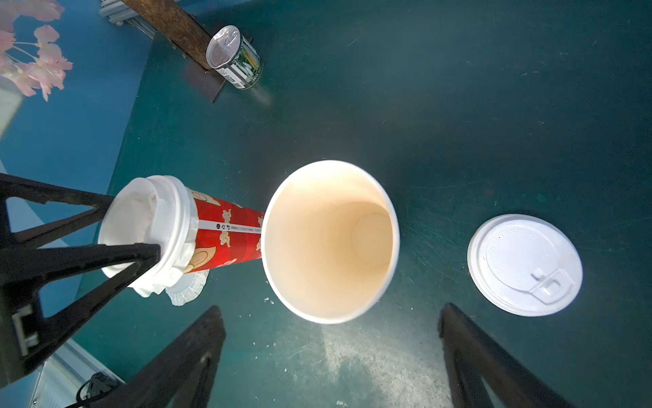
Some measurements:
I need the width of the small tin can. Measure in inches. Just the number. 2.7
